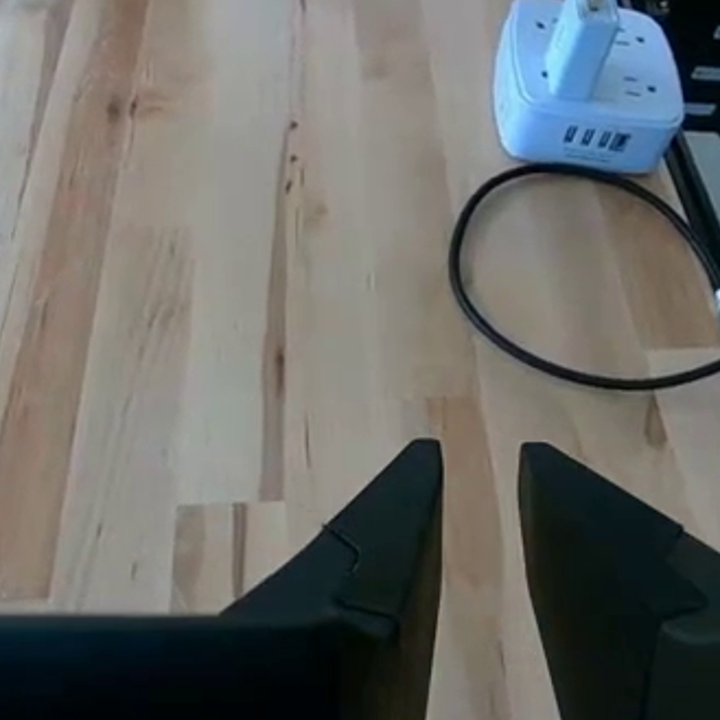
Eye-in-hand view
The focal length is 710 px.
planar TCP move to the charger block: Right: 9.6cm; up: 3.5cm.
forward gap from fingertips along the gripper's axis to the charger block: 31.5cm.
